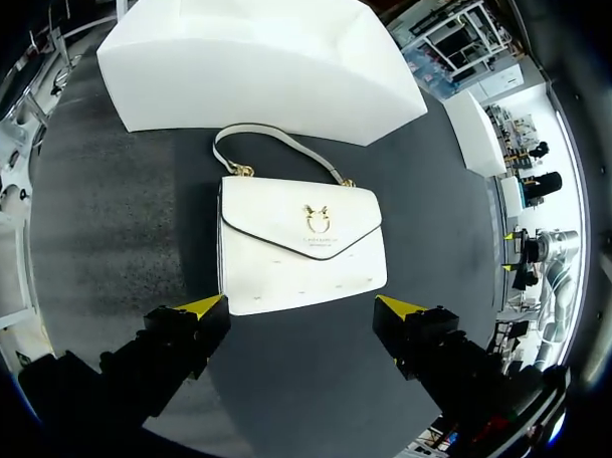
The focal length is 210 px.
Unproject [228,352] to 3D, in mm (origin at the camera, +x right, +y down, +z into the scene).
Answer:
(-96, 156, 223)

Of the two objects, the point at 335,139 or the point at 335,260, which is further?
the point at 335,139

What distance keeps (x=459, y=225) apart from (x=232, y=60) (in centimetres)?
68.0

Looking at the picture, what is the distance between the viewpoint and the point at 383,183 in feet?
1.220

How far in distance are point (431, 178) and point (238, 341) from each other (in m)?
0.545

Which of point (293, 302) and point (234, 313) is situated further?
point (293, 302)

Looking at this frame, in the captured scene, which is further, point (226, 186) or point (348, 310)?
point (348, 310)

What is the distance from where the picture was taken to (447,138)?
58.8 cm

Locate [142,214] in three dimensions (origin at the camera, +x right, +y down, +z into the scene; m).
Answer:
(-0.190, -0.016, 0.193)

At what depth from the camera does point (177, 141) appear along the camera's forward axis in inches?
8.57

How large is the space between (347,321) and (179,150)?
0.340 metres

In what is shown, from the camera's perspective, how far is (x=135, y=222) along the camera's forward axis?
0.188m

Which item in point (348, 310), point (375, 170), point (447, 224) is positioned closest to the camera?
point (348, 310)

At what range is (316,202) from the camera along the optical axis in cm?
22.6

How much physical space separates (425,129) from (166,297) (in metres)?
0.705

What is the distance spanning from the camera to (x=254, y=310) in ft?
0.588

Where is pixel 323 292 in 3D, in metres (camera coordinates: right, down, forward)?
(0.018, 0.067, 0.217)

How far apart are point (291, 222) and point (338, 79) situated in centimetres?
15.7

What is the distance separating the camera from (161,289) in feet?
0.641

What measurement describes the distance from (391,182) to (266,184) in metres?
0.274

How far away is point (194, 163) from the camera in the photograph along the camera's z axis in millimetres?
227

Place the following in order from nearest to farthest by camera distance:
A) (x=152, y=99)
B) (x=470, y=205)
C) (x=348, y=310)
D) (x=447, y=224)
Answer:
(x=152, y=99) < (x=348, y=310) < (x=447, y=224) < (x=470, y=205)

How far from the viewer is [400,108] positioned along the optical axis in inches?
8.98
